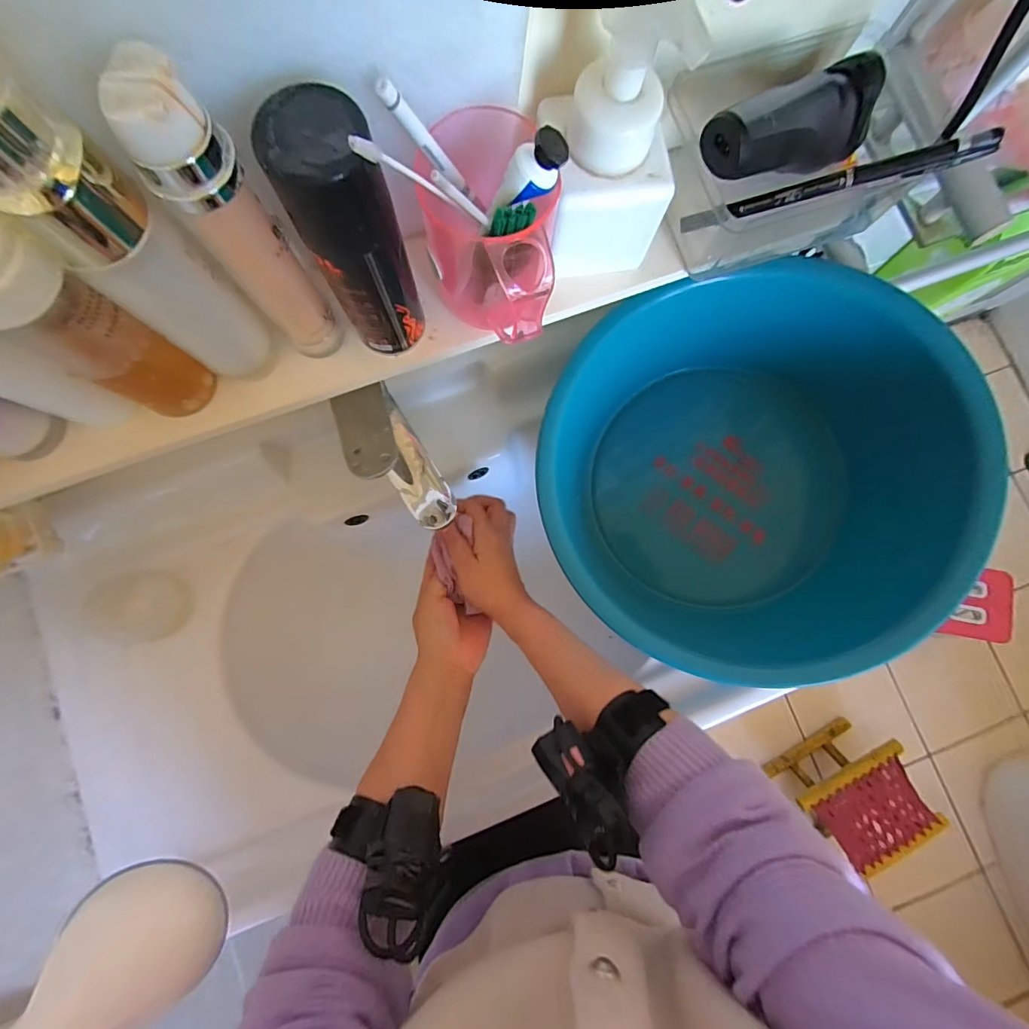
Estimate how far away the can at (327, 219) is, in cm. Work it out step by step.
Opposite edges: (280, 89), (419, 340)
True size parallel to the image plane ≈ 14.6 cm
Apparent size = √((419 - 280)² + (340 - 89)²) = 287 px
Focal length ≈ 460 px
Depth = focal length × true size / apparent size = 460 × 14.6 / 287 = 23.4 cm
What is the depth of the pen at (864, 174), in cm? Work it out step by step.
Opposite edges: (729, 214), (1002, 139)
True size parallel to the image plane ≈ 16.7 cm
Apparent size = √((1002 - 729)² + (214 - 139)²) = 283 px
Depth = focal length × true size / apparent size = 460 × 16.7 / 283 = 27.1 cm
